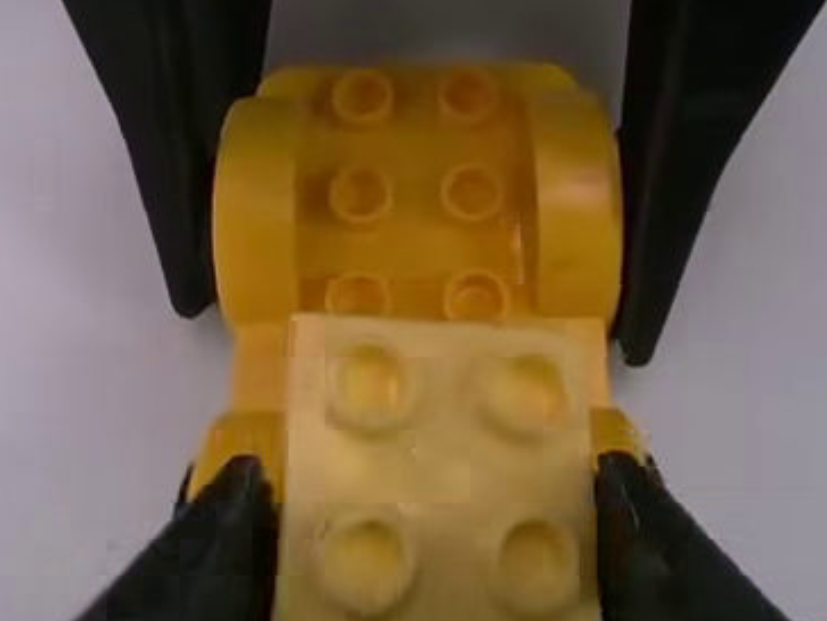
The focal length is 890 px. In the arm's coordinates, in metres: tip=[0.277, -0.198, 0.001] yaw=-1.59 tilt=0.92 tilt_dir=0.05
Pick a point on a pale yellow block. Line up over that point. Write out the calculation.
Pale yellow block: at (444, 508)
Where the gripper would land: (421, 506)
Error right in the picture ≈ 0.003 m
Error up in the picture ≈ -0.001 m
Picture right, in the arm's axes = (cos(yaw), sin(yaw)) = (cos(-1.59), sin(-1.59)) = (-0.019, -1.000)
Picture up, in the arm's axes = (-sin(yaw), cos(yaw)) = (1.000, -0.019)
Move = error right × picture right + error up × picture up = 0.003 × (-0.019, -1.000) + (-0.001) × (1.000, -0.019) = (-0.001, -0.003) m
Goal = tip + move = (0.277, -0.198) + (-0.001, -0.003) = (0.276, -0.201) m
Distance to move = √((-0.001)² + (-0.003)²) = 0.003 m
Lined up before moving (within 0.02 m)? 0.003 < 0.02, so yes
